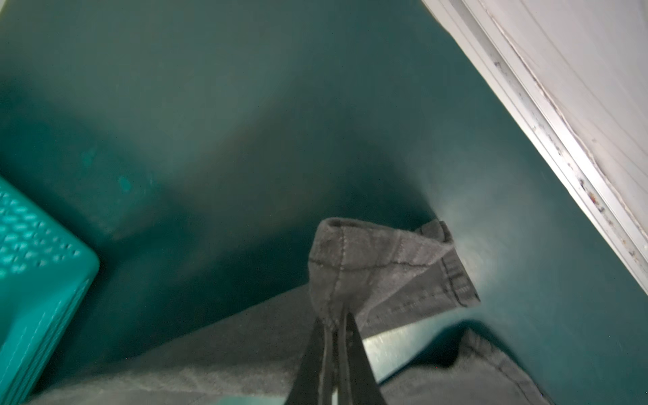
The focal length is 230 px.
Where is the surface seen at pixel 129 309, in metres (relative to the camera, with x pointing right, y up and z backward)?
(-0.223, -0.115, -0.258)

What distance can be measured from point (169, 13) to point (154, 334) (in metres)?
0.305

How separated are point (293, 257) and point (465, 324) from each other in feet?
0.562

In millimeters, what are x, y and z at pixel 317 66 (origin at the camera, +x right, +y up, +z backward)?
(-6, 99, -181)

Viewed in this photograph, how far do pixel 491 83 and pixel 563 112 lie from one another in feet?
0.186

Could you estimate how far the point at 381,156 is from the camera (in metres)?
0.189

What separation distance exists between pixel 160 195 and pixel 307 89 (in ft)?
0.562

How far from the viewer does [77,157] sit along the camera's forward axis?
0.736 feet

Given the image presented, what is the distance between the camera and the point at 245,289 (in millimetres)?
233

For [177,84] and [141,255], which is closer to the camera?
[177,84]

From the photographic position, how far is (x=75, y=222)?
24.1 centimetres

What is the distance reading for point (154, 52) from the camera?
19.4 centimetres

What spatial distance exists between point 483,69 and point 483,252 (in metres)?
0.137

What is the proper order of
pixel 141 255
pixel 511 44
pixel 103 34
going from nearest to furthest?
pixel 511 44 → pixel 103 34 → pixel 141 255

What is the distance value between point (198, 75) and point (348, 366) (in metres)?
0.224

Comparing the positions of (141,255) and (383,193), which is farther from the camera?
(141,255)

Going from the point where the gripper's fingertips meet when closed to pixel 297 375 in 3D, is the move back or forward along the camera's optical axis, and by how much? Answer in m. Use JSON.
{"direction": "back", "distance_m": 0.027}

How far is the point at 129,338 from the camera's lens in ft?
0.876

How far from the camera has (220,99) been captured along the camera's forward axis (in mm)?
195

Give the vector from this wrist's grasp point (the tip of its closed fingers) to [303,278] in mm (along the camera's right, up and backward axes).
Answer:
(-22, -20, -126)

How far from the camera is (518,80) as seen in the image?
0.168 metres

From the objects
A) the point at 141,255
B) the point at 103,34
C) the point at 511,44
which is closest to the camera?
the point at 511,44

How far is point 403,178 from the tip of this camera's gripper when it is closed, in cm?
13.4

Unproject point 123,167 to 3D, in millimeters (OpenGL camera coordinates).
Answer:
(-196, 29, -221)

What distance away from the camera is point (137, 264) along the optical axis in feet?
0.796

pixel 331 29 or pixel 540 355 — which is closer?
pixel 331 29

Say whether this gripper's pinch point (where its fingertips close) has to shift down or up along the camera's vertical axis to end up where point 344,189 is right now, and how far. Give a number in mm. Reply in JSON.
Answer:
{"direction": "up", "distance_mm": 60}
